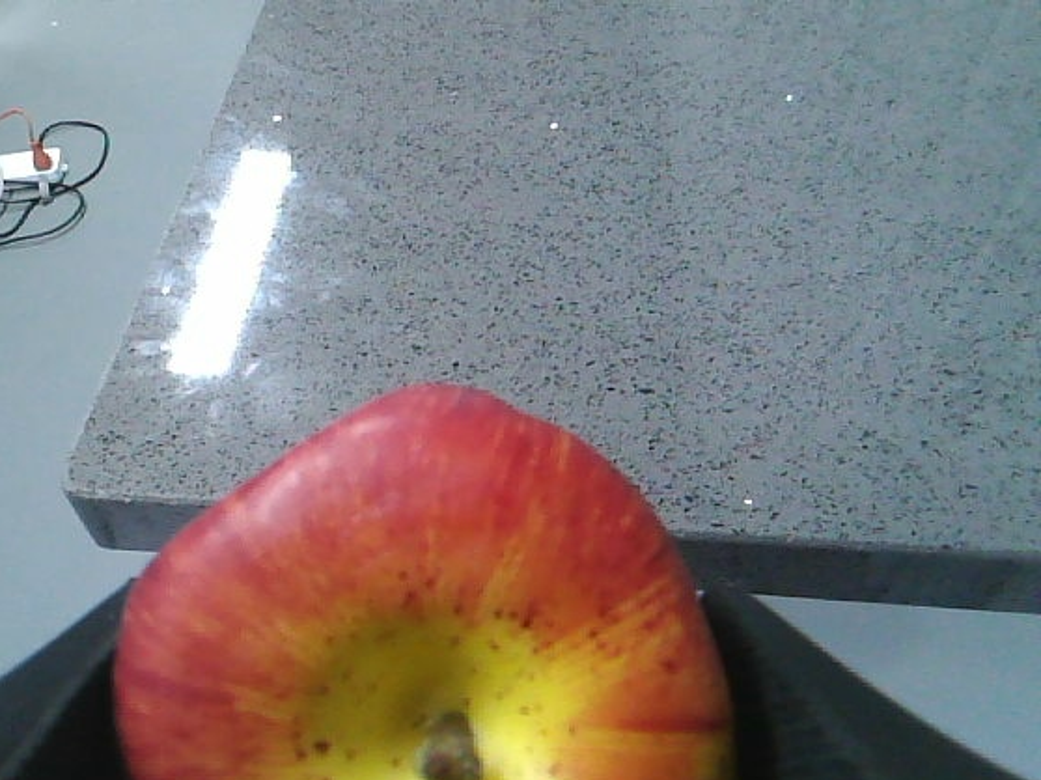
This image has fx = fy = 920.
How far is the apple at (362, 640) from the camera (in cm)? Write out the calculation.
Real size ≈ 6.0 cm
Edges: (120, 640), (711, 640)
Size in the image = 711 - 120 = 591 px
Distance from the camera = focal length · real size / size in the image = 920 · 6.0 / 591 = 9.3 cm
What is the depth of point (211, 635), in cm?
9.0
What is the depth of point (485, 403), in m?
0.104
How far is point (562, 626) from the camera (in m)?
0.092
